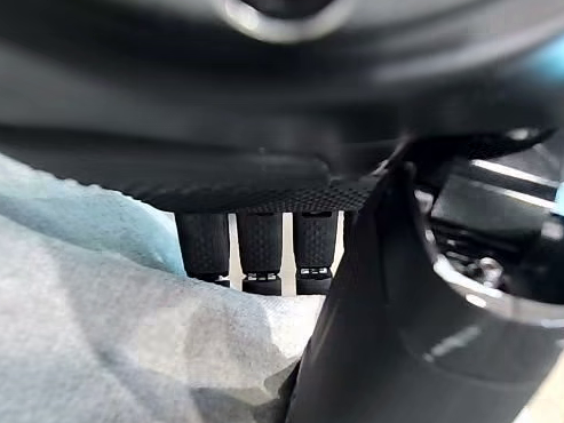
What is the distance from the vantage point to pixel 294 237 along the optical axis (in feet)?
0.460

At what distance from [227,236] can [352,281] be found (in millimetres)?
61

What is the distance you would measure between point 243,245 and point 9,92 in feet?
0.273

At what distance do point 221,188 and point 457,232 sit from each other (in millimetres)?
51

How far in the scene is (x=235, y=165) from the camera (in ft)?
0.225

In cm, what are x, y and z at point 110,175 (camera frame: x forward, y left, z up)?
(7.4, 3.5, 0.7)

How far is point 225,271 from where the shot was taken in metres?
0.127

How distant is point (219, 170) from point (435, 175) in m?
0.042

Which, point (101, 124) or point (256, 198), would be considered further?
point (256, 198)

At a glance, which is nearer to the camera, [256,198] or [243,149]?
[243,149]

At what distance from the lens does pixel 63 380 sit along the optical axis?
8.2 cm

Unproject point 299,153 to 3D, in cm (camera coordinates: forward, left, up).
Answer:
(6.6, -0.3, 1.1)

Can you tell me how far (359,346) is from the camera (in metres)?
0.070

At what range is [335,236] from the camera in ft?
0.437

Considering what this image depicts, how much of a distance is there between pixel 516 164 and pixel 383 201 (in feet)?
0.081

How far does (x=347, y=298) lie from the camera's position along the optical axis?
0.244 feet

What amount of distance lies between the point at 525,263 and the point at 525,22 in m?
0.041

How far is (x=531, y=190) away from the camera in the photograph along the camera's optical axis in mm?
63

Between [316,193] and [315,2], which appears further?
[316,193]

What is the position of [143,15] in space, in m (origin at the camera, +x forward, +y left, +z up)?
(0.049, 0.018, 0.025)

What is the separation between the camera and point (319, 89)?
0.179ft
